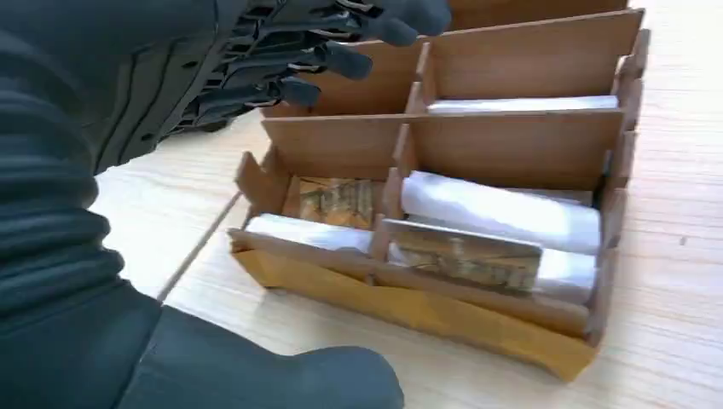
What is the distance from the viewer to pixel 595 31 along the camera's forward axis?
0.17m

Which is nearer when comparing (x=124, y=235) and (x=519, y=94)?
(x=519, y=94)

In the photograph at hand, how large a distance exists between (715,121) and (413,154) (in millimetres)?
241

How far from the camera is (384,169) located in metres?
0.23

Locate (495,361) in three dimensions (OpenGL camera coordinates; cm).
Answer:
(7.3, -8.3, -19.7)

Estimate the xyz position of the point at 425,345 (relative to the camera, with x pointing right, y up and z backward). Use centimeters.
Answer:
(3.8, -8.0, -21.3)

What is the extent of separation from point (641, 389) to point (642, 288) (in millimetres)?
57

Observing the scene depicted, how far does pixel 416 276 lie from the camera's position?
170mm

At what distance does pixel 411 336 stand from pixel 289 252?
8.7cm

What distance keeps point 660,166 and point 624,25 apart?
13.5 centimetres

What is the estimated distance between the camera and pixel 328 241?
0.21 meters

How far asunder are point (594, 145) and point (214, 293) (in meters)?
0.26

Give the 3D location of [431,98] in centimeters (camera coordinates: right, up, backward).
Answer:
(4.3, 6.5, -22.0)

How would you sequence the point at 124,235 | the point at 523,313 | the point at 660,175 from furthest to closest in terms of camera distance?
the point at 124,235, the point at 660,175, the point at 523,313

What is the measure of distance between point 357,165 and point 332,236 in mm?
53

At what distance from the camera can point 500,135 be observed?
0.619ft

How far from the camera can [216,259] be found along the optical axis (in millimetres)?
303

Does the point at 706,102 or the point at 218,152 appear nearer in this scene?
the point at 706,102

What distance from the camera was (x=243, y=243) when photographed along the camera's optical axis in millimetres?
223

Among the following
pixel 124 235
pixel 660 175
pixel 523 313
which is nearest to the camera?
pixel 523 313

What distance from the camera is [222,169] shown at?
389 millimetres

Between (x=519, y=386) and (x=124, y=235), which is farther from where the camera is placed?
(x=124, y=235)

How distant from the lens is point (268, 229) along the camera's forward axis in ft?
0.76
